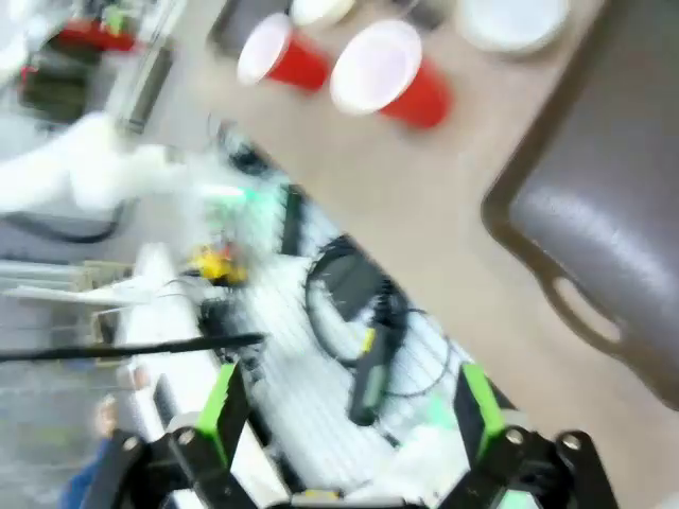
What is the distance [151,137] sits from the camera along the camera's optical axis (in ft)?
10.34

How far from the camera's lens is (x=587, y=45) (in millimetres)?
285

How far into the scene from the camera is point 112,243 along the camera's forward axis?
3.63m

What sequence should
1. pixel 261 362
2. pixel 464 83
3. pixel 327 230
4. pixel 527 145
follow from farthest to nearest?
pixel 261 362 > pixel 327 230 > pixel 464 83 > pixel 527 145

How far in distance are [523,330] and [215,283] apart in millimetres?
707

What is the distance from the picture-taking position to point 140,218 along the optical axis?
9.971 feet

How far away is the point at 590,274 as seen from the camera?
0.30 metres

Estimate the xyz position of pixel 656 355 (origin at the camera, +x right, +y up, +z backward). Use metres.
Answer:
(0.283, -0.084, -0.252)

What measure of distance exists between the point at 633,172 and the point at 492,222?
15.4cm

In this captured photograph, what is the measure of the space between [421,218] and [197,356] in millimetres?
738

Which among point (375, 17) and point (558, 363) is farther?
point (375, 17)

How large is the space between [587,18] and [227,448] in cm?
48.5

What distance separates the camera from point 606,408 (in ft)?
0.92

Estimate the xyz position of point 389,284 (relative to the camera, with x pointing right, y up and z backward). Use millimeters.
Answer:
(79, -36, -604)

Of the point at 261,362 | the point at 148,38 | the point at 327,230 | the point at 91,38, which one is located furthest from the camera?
the point at 148,38

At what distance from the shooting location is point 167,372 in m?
1.05

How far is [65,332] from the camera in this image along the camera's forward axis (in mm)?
2968

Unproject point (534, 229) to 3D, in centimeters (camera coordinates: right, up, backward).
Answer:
(19.1, 3.2, -34.4)

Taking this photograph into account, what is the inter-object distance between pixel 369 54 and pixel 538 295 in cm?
30.7

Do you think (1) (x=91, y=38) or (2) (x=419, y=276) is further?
(1) (x=91, y=38)

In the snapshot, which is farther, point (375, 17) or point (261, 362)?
point (261, 362)

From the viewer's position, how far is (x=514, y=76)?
0.36 meters

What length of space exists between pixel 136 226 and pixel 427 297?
331.8 centimetres
